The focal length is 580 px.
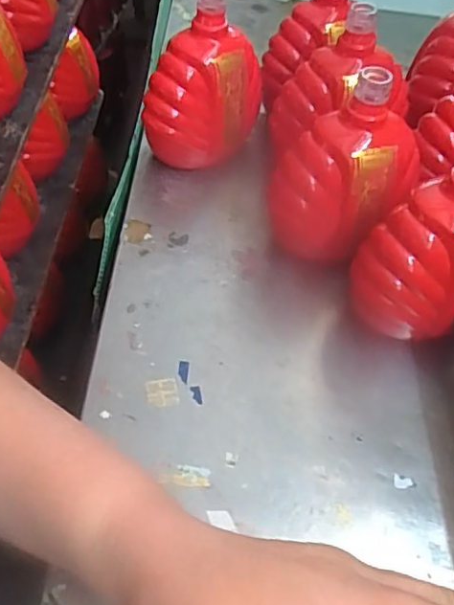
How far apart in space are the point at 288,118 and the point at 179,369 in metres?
0.27

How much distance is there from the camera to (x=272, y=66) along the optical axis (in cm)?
61.6

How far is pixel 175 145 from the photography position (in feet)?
1.87

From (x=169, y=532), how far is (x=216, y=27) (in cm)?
44.0

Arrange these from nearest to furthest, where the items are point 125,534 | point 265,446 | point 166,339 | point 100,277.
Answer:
point 125,534
point 265,446
point 166,339
point 100,277

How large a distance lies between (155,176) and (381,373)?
0.979 ft

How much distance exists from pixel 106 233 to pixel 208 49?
194 mm

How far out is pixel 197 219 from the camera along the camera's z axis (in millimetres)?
558

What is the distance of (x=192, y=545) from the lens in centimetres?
22.9

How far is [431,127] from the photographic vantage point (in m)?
0.53

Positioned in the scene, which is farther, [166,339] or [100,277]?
[100,277]

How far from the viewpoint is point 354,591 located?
207 mm

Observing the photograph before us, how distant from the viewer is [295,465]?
408mm

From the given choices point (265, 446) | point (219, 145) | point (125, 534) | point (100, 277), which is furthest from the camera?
point (219, 145)

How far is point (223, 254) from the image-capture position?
53.2 centimetres

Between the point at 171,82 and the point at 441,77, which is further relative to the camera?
the point at 441,77

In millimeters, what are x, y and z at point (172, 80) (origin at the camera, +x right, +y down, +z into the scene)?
(-50, -205, 528)

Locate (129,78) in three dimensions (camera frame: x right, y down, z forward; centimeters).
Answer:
(-24.3, -56.2, 142.9)

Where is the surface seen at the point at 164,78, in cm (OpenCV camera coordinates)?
(-5.8, -20.8, 53.2)

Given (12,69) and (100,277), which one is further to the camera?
(12,69)

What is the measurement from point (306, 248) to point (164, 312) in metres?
0.14

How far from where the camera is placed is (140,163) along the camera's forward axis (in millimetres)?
605

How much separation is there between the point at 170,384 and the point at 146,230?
168 mm
